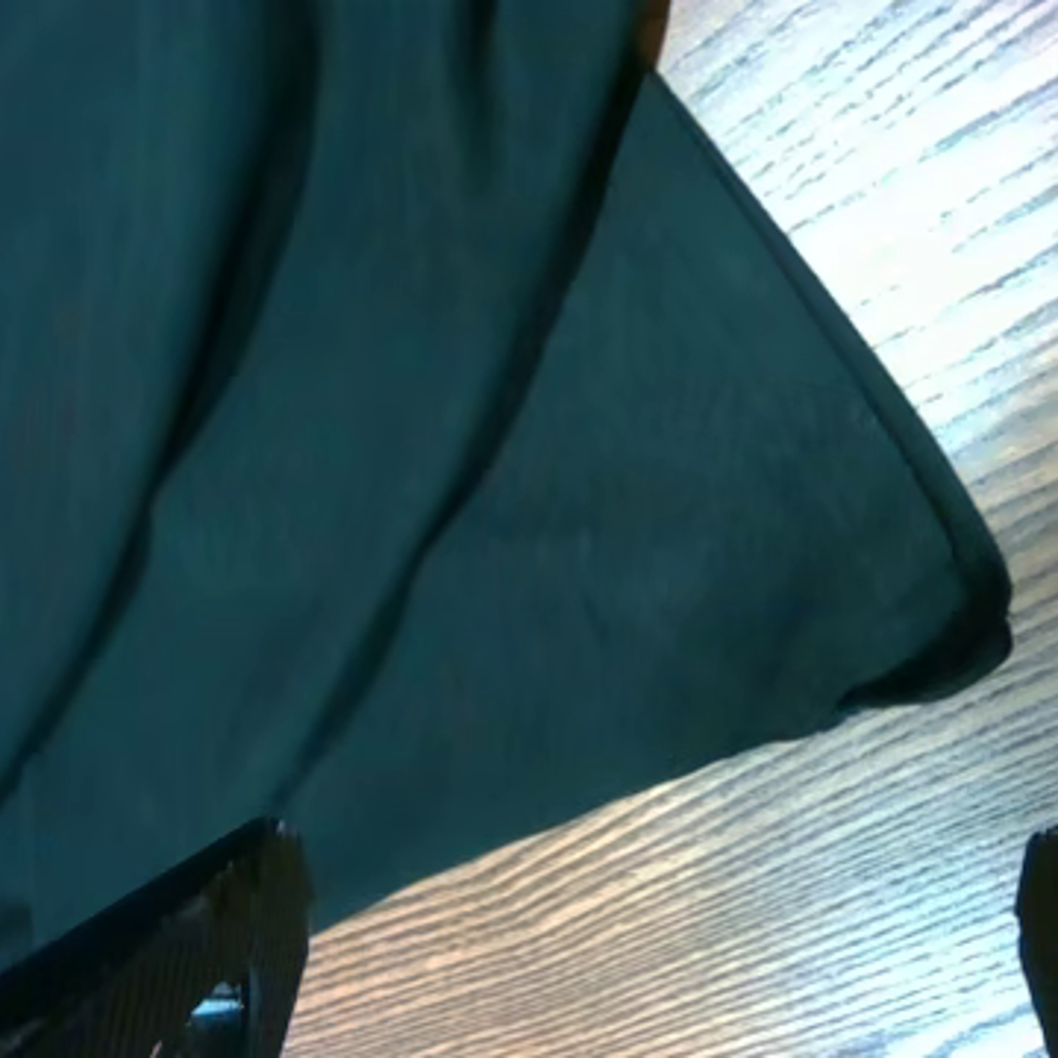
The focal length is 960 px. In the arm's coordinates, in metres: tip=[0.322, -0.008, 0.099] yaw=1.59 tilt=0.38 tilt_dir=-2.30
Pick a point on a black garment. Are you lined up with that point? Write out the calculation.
Black garment: at (392, 509)
Spot straight below the gripper: (812, 609)
Error right in the picture ~ -0.097 m
Error up in the picture ~ 0.017 m
Picture right, in the arm's axes = (cos(yaw), sin(yaw)) = (cos(1.59), sin(1.59)) = (-0.019, 1.000)
Picture up, in the arm's axes = (-sin(yaw), cos(yaw)) = (-1.000, -0.019)
Move = error right * picture right + error up * picture up = -0.097 * (-0.019, 1.000) + 0.017 * (-1.000, -0.019) = (-0.015, -0.097) m
New position = tip + move = (0.322, -0.008) + (-0.015, -0.097) = (0.307, -0.105) m
Distance to move = sqrt((-0.015)**2 + (-0.097)**2) = 0.098 m
Lined up (within 0.02 m)? 0.098 >= 0.02, so no
